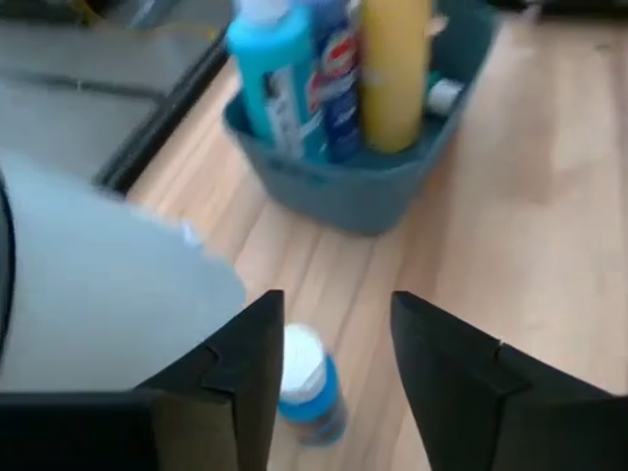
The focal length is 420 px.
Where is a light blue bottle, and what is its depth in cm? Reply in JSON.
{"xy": [270, 32], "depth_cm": 23.5}
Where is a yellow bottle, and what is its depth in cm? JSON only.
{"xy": [398, 34], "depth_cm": 27.5}
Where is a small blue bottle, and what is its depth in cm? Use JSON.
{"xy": [312, 404], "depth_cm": 18.0}
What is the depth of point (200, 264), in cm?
17.0
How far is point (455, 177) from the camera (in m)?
0.335
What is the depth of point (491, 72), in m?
0.404
